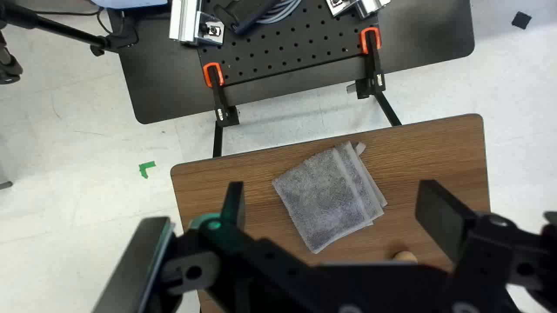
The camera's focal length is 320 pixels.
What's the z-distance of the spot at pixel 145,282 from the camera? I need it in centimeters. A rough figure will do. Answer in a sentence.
The spot at pixel 145,282 appears at a camera distance of 9 cm.

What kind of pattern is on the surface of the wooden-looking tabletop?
It has a brown wood-grain pattern.

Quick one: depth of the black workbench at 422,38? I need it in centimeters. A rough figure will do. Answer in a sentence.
The distance between the lens and the black workbench at 422,38 is 61 cm.

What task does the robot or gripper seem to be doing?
Possibly picking up or folding a cloth

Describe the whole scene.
The camera looks down past dark gripper parts at a brown tabletop with a folded grey cloth on it. Behind it is a black table holding a perforated black panel, metal hardware and two clamps with orange-red ends. The floor around them is pale, with a small green corner mark on the left.

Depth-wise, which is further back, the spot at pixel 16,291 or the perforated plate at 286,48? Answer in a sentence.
Of the spot at pixel 16,291 and the perforated plate at 286,48, the one sitting further away is the spot at pixel 16,291.

